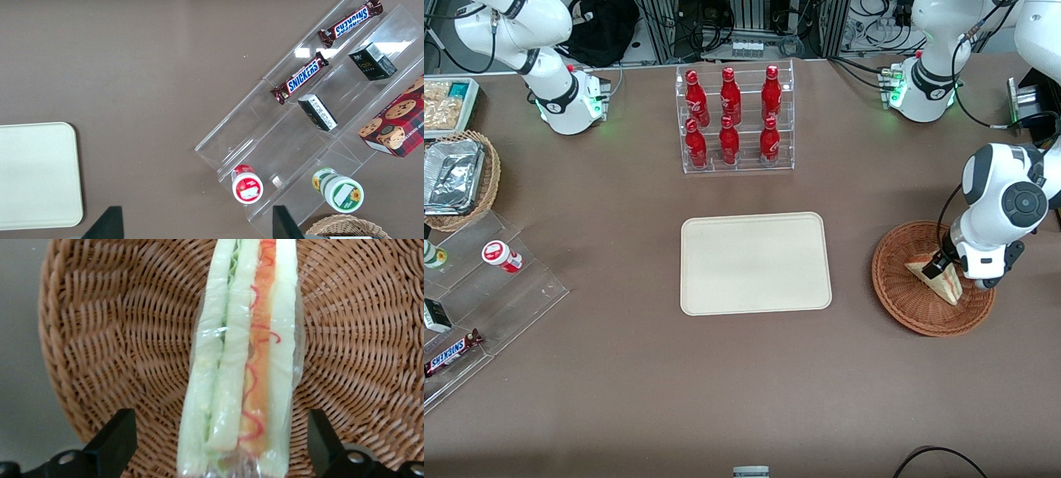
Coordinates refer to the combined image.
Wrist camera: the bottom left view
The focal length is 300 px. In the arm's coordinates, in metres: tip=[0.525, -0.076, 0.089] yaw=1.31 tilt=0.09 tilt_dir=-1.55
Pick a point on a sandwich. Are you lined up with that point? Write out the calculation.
Sandwich: pixel (245, 338)
Going straight down, the gripper lands at: (224, 414)
Gap right in the picture ~ 0.013 m
Gap up in the picture ~ 0.045 m
Picture right, in the arm's axes = (cos(yaw), sin(yaw)) = (cos(1.31), sin(1.31)) = (0.258, 0.966)
Picture up, in the arm's axes = (-sin(yaw), cos(yaw)) = (-0.966, 0.258)
Move = gap right * picture right + gap up * picture up = 0.013 * (0.258, 0.966) + 0.045 * (-0.966, 0.258) = (-0.040, 0.024) m
Target = tip + move = (0.525, -0.076) + (-0.040, 0.024) = (0.485, -0.052) m
Distance to move = sqrt((-0.040)**2 + 0.024**2) = 0.047 m
Lined up (within 0.02 m)? 0.047 >= 0.02, so no
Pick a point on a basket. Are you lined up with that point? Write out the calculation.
Basket: pixel (386, 321)
Going straight down, the gripper lands at: (224, 414)
Gap right in the picture ~ 0.107 m
Gap up in the picture ~ 0.037 m
Picture right, in the arm's axes = (cos(yaw), sin(yaw)) = (cos(1.31), sin(1.31)) = (0.258, 0.966)
Picture up, in the arm's axes = (-sin(yaw), cos(yaw)) = (-0.966, 0.258)
Move = gap right * picture right + gap up * picture up = 0.107 * (0.258, 0.966) + 0.037 * (-0.966, 0.258) = (-0.008, 0.113) m
Target = tip + move = (0.525, -0.076) + (-0.008, 0.113) = (0.517, 0.037) m
Distance to move = sqrt((-0.008)**2 + 0.113**2) = 0.113 m
Lined up (within 0.02 m)? 0.113 >= 0.02, so no
